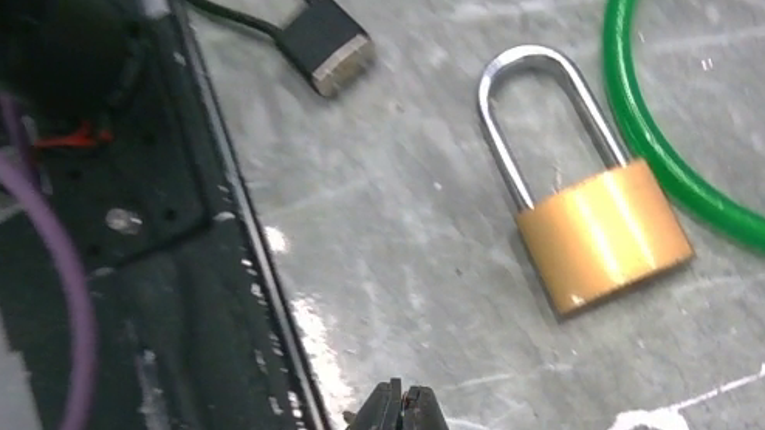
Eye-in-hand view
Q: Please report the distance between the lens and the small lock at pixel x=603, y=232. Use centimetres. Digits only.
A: 25.8
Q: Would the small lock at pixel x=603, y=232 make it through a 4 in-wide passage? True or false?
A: True.
